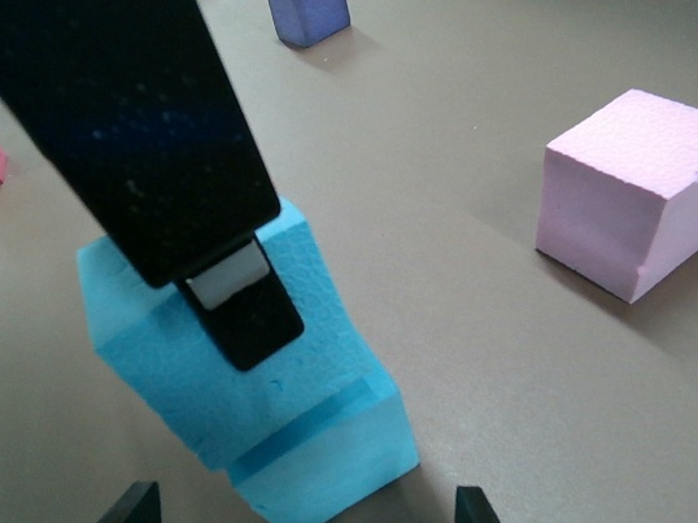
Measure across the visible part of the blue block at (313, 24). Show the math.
True size ≈ 8.1 cm
Endpoints: (274, 24), (349, 24)
Size in pixels = 349 - 274 = 75 px
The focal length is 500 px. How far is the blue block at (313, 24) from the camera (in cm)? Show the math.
Depth = focal length · true size / size in pixels = 500 · 8.1 / 75 = 54.0 cm
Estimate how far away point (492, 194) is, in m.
0.318
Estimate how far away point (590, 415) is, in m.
0.214
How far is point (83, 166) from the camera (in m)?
0.085
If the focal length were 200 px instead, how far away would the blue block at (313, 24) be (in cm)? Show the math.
Depth = focal length · true size / size in pixels = 200 · 8.1 / 75 = 21.6 cm
